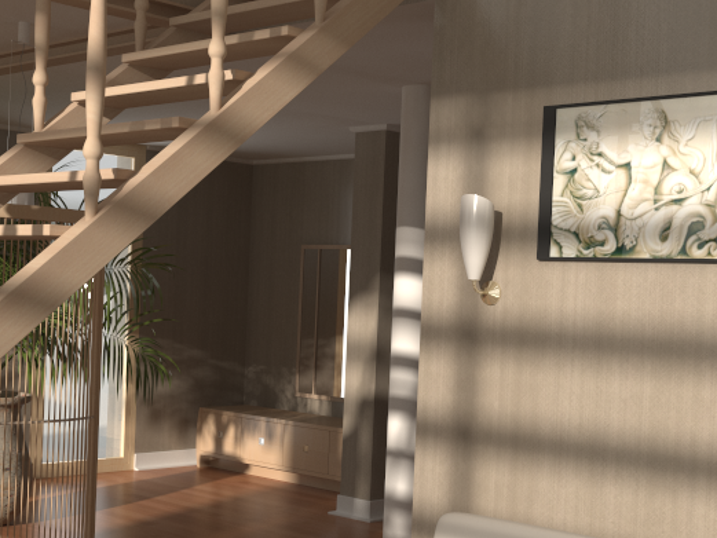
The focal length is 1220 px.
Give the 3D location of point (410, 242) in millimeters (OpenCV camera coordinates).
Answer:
(253, -126, 5950)

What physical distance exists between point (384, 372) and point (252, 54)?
141 inches

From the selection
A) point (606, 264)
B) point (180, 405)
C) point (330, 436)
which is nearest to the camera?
point (606, 264)

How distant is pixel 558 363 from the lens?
386 centimetres

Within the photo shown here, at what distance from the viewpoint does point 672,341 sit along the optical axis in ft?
11.8

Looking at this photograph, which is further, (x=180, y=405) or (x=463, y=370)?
(x=180, y=405)

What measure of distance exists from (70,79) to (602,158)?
333 centimetres

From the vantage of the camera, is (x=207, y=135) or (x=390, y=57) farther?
(x=390, y=57)

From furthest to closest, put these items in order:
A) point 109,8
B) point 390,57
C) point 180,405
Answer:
point 180,405, point 390,57, point 109,8

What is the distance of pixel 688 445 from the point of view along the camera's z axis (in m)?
3.55

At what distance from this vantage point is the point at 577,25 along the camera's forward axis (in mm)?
3868

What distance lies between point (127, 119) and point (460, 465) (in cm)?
424

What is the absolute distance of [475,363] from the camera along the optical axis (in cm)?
407

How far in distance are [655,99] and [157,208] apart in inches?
59.0

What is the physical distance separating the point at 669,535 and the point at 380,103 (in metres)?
3.56

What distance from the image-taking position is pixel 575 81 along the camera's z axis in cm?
386

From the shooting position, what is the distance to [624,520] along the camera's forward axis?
12.0ft

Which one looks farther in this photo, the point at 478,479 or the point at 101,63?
the point at 478,479

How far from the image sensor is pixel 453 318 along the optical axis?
4144 mm

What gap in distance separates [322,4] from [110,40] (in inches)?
72.7

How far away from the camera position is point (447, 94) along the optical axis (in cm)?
421

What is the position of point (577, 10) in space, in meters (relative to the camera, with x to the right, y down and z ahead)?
(0.68, -0.81, 3.87)

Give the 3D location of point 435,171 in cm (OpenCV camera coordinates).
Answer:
(26, -33, 422)
